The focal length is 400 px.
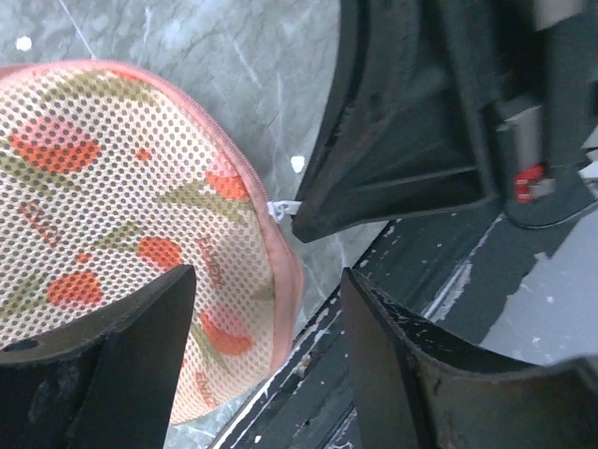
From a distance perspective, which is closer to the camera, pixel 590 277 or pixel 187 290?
pixel 187 290

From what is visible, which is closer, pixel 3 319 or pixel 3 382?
pixel 3 382

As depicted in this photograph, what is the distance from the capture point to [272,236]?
16.3cm

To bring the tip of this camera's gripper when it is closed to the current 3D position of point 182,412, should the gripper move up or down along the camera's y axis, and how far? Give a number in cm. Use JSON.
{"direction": "down", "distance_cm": 7.1}

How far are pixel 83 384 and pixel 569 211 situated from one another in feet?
1.15

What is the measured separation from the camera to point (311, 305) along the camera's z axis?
26.0 cm

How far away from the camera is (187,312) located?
0.14 meters

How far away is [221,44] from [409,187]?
146mm

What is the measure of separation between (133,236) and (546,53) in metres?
0.15

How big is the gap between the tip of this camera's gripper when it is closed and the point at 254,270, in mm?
14

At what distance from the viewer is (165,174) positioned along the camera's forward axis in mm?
159

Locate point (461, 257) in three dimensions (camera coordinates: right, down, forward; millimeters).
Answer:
(115, 24, 290)

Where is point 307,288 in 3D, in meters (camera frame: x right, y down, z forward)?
(0.005, 0.041, 0.259)

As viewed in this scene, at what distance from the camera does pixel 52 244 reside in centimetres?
15.9

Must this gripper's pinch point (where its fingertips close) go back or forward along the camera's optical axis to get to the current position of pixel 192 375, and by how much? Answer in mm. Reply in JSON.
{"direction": "forward", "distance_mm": 34}

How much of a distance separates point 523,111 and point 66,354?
0.394 ft

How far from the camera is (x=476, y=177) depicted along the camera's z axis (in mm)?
144

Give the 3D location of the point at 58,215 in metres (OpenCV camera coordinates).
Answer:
(-0.096, -0.004, 0.156)

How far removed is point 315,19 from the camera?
0.820ft

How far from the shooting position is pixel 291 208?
17.0 centimetres

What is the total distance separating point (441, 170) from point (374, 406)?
3.31 inches

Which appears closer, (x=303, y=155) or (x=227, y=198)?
(x=227, y=198)

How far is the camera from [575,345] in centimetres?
32.8

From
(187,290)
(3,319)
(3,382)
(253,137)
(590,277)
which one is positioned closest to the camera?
(3,382)

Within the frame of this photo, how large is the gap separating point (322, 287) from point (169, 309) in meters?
0.16

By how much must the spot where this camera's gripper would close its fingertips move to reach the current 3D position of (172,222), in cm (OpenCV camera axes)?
(-4.1, -1.9, 1.7)

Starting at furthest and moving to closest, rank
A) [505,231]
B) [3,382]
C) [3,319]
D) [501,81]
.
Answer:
[505,231]
[3,319]
[501,81]
[3,382]
